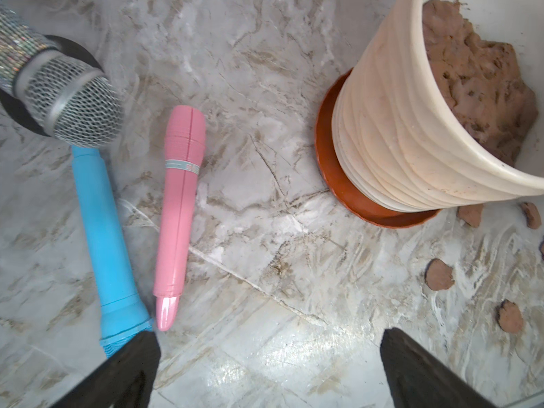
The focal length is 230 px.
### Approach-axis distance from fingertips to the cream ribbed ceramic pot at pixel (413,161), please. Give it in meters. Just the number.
0.123

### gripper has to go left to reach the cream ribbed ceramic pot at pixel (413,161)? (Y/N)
N

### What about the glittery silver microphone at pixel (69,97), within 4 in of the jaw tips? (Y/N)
N

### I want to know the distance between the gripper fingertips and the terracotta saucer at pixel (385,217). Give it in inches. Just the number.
10.9

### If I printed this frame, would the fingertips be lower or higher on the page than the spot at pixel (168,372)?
higher

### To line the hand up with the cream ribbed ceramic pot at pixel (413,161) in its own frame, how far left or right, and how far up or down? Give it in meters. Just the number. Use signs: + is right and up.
[0.117, 0.037]

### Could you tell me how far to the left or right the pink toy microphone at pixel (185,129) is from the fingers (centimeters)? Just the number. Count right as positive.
-9.5

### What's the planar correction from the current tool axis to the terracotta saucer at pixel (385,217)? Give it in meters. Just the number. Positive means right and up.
[0.159, -0.062]

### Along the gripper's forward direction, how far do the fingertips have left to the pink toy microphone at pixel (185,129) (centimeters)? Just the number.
20.2

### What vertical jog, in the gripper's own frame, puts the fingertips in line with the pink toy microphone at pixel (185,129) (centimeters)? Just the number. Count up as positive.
4.9

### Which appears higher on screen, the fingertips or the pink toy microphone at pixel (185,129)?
the pink toy microphone at pixel (185,129)

